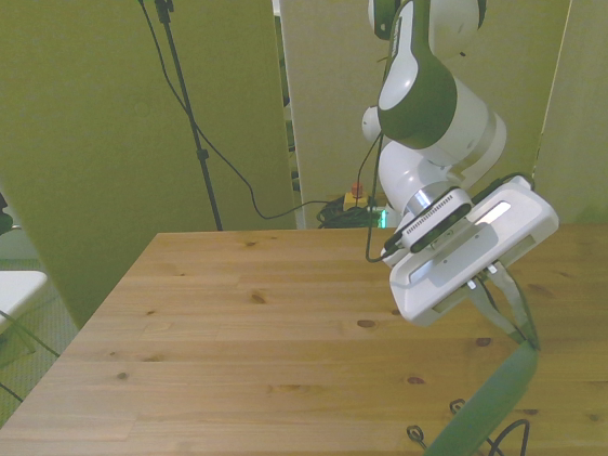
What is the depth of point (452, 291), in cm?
46.7
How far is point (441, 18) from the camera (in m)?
0.541
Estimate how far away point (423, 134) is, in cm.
45.9
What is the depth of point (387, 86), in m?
0.479
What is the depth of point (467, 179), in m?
0.541
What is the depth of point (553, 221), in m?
0.433
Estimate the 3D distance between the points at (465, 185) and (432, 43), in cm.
17.6
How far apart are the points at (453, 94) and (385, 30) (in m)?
0.413
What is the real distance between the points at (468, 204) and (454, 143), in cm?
7.2
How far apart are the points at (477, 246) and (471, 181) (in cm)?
12.3
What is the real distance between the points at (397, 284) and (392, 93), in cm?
21.9
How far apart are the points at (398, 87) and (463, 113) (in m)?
0.078
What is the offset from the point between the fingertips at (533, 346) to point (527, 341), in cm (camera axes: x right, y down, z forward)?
-0.6, -0.4, 0.1
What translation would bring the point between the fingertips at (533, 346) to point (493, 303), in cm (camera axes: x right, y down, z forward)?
-2.8, -3.7, 3.1
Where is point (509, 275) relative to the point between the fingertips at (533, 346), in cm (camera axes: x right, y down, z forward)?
-0.8, -6.6, 4.0
